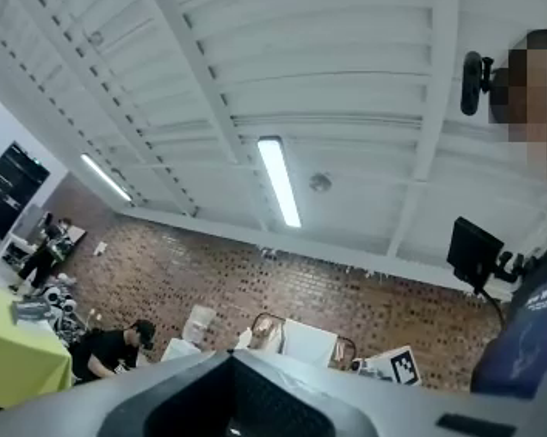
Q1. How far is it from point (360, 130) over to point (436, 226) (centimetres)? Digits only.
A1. 148

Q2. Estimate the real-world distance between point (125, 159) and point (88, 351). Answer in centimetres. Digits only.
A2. 321

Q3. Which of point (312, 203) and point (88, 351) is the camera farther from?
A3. point (312, 203)

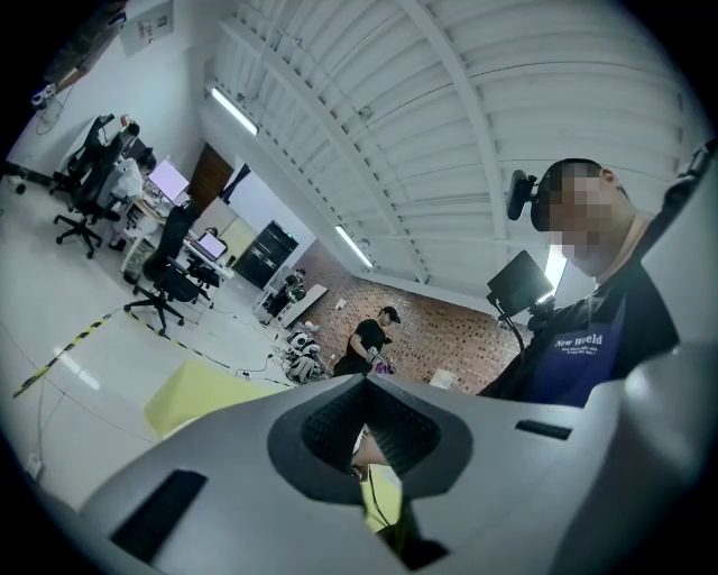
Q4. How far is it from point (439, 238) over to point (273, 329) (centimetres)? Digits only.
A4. 401

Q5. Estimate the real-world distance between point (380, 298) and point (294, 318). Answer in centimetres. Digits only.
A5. 272

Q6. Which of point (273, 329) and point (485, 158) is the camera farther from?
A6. point (273, 329)

